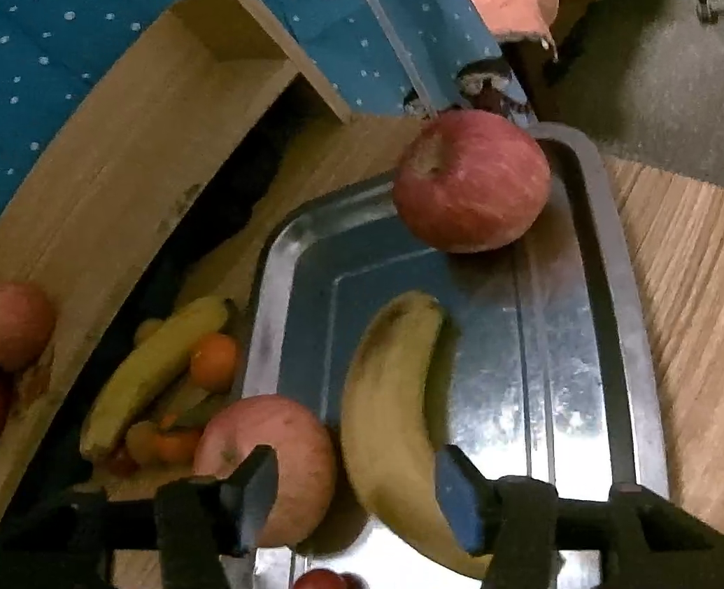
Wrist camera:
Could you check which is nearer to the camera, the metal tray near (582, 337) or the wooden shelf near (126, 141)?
Of the two, the metal tray near (582, 337) and the wooden shelf near (126, 141), the one nearest the camera is the metal tray.
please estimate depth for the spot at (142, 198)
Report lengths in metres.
The depth of the spot at (142, 198) is 0.332 metres.
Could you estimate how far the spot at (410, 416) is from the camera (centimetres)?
From where the picture was taken, the spot at (410, 416) is about 19.5 centimetres away.
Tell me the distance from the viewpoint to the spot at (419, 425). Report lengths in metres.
The spot at (419, 425) lies at roughly 0.194 metres from the camera.
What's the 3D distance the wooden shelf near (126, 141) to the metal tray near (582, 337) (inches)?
From the wooden shelf near (126, 141) to the metal tray near (582, 337) it is 13.7 inches.
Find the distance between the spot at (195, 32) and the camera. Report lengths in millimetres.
Seen from the camera, the spot at (195, 32) lies at a depth of 357 millimetres.
